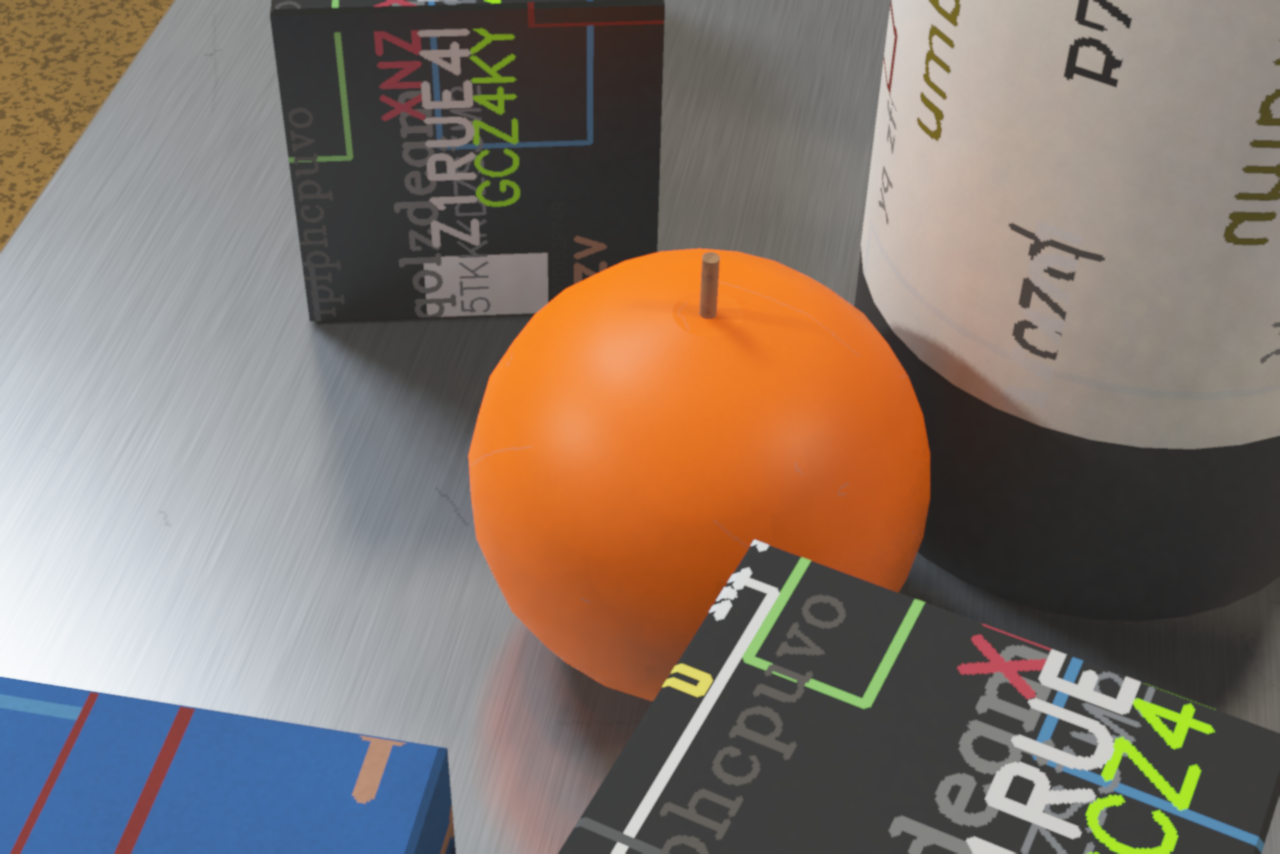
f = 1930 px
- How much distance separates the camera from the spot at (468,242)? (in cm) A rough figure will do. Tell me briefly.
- Around 36 centimeters.
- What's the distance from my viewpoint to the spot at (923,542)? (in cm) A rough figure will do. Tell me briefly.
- It's roughly 33 centimeters from the lens.
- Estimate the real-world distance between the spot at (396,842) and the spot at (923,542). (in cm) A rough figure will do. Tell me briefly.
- 15 centimeters
